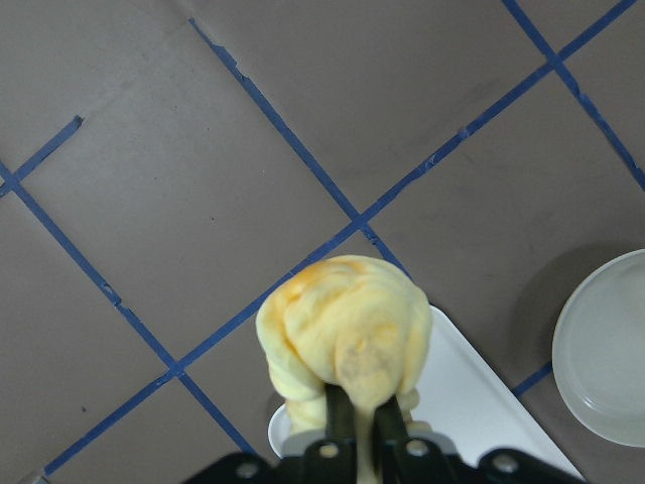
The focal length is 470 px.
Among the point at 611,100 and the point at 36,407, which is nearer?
the point at 611,100

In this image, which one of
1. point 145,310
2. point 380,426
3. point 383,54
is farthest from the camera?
point 145,310

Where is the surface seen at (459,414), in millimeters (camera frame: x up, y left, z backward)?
(-177, -138, -480)

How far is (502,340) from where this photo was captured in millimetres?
473

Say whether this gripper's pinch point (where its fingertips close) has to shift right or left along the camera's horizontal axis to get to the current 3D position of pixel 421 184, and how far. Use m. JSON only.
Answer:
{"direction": "right", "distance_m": 0.083}

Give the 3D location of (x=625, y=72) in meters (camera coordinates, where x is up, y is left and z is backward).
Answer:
(0.162, -0.286, -0.443)

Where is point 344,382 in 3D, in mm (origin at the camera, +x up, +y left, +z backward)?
(-44, -6, -148)

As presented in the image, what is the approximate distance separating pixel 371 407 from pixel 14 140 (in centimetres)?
46.8

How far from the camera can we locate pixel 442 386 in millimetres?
476

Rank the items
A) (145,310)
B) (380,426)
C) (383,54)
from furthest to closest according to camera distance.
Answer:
(145,310)
(383,54)
(380,426)

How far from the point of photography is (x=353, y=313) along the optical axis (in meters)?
0.16

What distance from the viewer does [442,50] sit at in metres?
0.44

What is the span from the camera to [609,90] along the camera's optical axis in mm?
445

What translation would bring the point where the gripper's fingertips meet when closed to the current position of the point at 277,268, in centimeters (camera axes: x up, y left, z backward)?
(3.1, 5.8, -30.6)

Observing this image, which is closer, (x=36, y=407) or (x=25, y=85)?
(x=25, y=85)

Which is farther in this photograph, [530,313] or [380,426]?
[530,313]

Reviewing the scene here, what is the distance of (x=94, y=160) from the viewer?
0.46 metres

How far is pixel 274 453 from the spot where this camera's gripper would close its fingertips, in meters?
0.37

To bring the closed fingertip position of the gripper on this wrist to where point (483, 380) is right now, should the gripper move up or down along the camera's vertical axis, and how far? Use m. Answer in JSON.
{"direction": "down", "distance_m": 0.083}

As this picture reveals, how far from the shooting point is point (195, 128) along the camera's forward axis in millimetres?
452

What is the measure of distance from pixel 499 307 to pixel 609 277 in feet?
0.36

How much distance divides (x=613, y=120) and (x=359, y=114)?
24.4 centimetres

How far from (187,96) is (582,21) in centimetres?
37.9

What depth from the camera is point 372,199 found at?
45.9 centimetres

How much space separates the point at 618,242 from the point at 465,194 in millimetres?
160

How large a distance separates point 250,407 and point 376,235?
219mm

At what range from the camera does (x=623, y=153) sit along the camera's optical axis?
452mm
